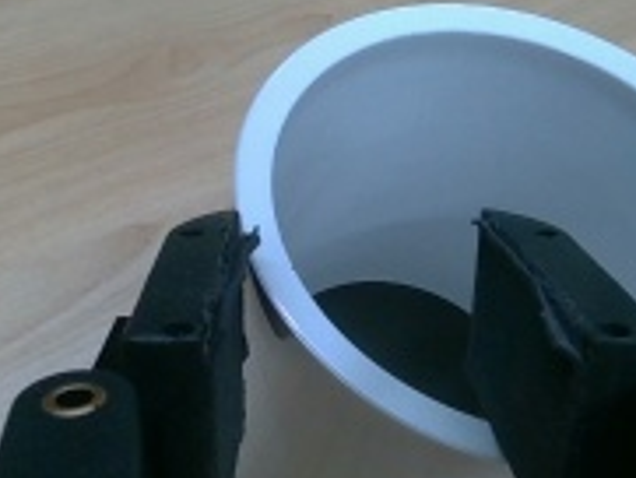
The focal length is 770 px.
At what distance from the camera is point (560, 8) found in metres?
0.303

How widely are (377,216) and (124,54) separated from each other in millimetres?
130

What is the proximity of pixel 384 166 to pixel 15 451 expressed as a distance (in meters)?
0.102

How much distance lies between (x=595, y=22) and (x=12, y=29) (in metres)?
0.217

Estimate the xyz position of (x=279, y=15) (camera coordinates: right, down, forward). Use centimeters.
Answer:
(-1.4, -8.1, 27.6)

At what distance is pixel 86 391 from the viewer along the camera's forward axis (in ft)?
0.226

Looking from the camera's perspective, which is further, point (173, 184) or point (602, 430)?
point (173, 184)

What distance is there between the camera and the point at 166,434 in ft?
0.236

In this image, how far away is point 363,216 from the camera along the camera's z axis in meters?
0.166

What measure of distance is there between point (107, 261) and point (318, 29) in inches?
4.72

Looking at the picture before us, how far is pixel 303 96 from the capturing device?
106 millimetres

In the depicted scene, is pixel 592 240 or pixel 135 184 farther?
pixel 135 184

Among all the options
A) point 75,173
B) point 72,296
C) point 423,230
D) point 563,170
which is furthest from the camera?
point 75,173

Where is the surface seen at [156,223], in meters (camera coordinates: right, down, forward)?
(-0.047, -0.005, 0.218)

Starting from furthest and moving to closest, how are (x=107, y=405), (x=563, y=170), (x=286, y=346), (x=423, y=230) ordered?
(x=423, y=230)
(x=563, y=170)
(x=286, y=346)
(x=107, y=405)

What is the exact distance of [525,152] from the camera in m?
0.141

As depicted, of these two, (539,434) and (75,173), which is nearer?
(539,434)

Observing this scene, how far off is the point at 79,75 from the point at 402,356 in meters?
0.143

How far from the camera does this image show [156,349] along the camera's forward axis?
70mm

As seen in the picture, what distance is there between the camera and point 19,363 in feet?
0.617

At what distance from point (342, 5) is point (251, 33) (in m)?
0.039

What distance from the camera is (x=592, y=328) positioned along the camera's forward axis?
7.1cm

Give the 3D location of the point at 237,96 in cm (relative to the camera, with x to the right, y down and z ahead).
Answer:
(-2.7, -4.7, 25.0)
